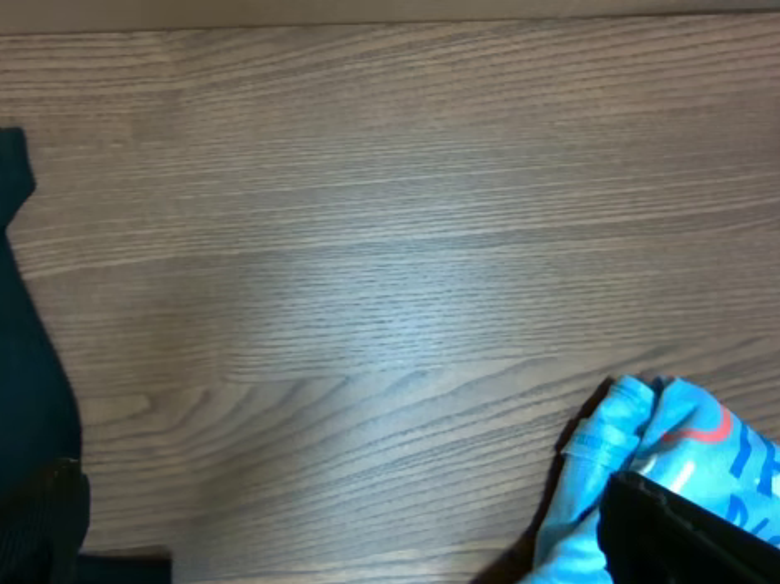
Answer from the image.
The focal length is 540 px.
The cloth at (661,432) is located thirty-four centimetres from the end effector's fingertips.
